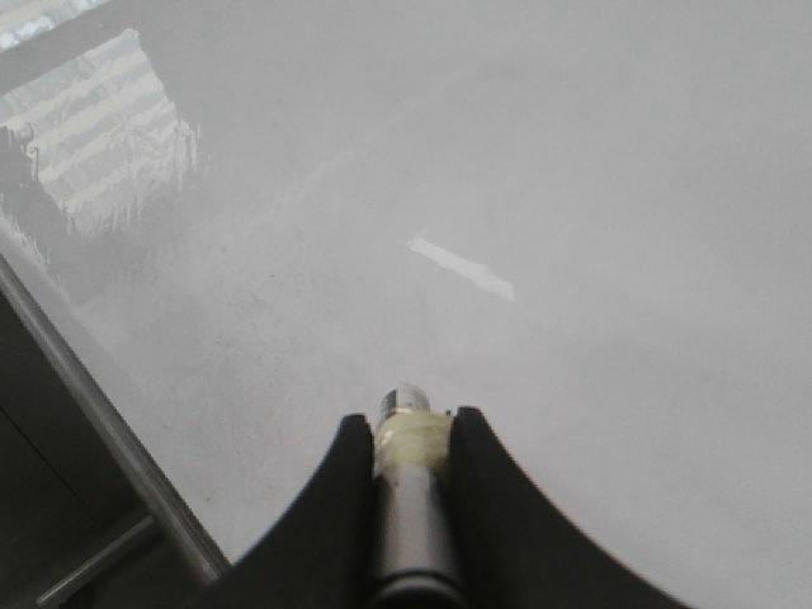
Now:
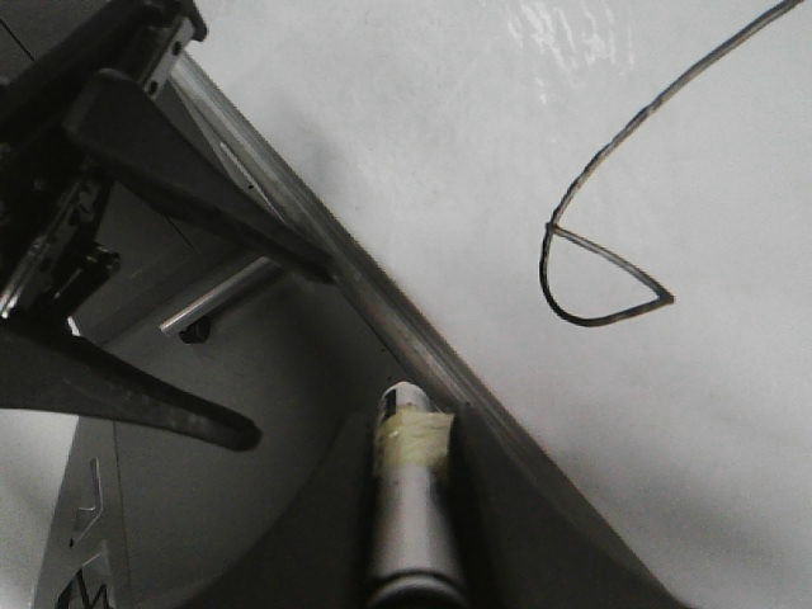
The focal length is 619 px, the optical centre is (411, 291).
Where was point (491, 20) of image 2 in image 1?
[307, 352]
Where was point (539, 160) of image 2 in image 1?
hidden
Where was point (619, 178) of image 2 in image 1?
hidden
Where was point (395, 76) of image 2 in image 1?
[239, 388]
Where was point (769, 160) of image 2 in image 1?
hidden
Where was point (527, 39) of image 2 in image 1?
[332, 368]
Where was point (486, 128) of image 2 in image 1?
[307, 434]
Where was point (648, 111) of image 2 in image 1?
hidden
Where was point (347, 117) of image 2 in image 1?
[201, 417]
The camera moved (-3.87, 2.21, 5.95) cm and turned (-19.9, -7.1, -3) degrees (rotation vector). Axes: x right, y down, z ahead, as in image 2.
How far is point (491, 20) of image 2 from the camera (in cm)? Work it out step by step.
Match in image 1: (307, 352)
Lens distortion: small
Corrected for the turn = (307, 352) rotated by (19.9, 7.1, 3) degrees = (386, 130)
Parallax in y = 130 − 20 = 110 px
Pixels from centre = 130 − 291 = -161 px
Depth = (focal length × move down − pixels from centre × move ahead) ÷ parallax = (619 × 2.21 − (-161) × 5.95) ÷ 110 = (1367.99 − (-957.95)) ÷ 110 = 2325.94 ÷ 110 = 21.1 cm
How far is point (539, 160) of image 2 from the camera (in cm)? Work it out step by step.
Match in image 1: hidden, so can't triangulate
Depth ≈ 21.0 cm
